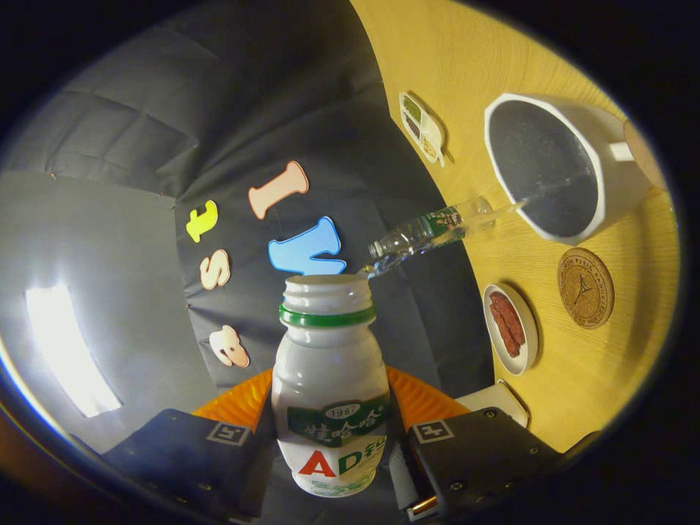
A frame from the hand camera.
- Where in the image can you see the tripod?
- I can't find the tripod in this picture.
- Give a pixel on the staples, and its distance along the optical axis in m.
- I can't spot any staples.
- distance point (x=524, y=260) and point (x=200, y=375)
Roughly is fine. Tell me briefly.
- About 1.50 m.
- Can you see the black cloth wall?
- yes
